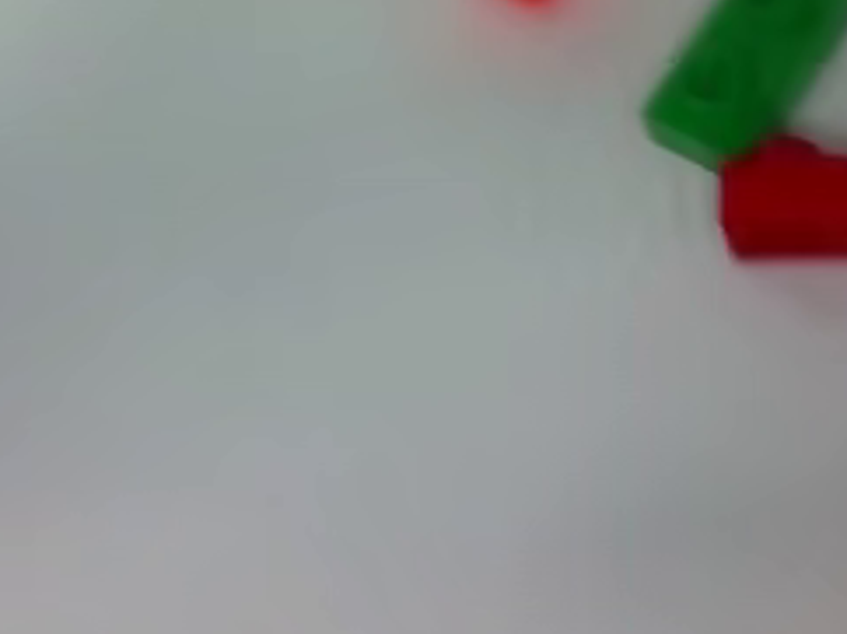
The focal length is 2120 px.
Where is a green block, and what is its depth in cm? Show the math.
Position in the image: (740, 78)
Edges: (703, 24), (802, 91)
Apparent span = sqrt((802 - 703)**2 + (91 - 24)**2) = 120 px
True span ~ 1.7 cm
Distance = focal length * true span / apparent span = 2120 * 1.7 / 120 = 30.0 cm
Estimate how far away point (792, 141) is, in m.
0.285
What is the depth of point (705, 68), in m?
0.294
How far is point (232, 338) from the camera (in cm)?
30.9
